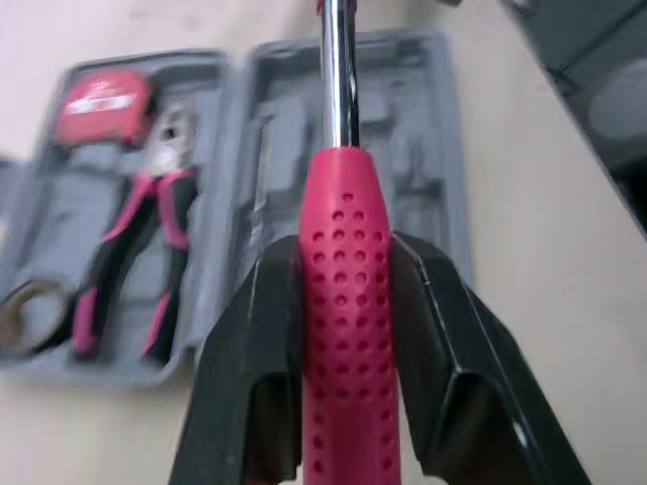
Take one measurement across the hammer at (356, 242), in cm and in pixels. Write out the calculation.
Real size ≈ 2.0 cm
Edge pixels: (299, 244), (389, 241)
Size in pixels = √((389 - 299)² + (244 - 241)²) = 90 px
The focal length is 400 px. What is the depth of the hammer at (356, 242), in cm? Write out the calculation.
Distance from the camera = focal length · real size / size in pixels = 400 · 2.0 / 90 = 8.9 cm
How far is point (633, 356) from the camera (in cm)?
16.4
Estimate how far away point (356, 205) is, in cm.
8.8
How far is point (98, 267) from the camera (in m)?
0.205
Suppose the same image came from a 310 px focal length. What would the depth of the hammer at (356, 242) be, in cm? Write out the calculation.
Distance from the camera = focal length · real size / size in pixels = 310 · 2.0 / 90 = 6.9 cm
